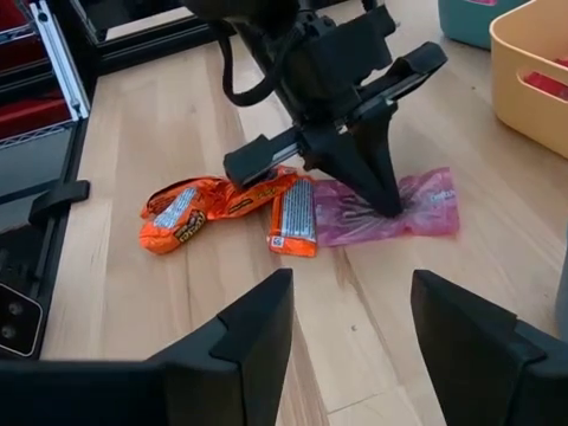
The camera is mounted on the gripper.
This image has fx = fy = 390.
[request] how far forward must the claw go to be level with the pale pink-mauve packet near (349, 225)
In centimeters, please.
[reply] 18.3
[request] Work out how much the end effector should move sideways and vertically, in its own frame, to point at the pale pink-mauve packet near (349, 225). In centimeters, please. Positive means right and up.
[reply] 1.3, -5.7
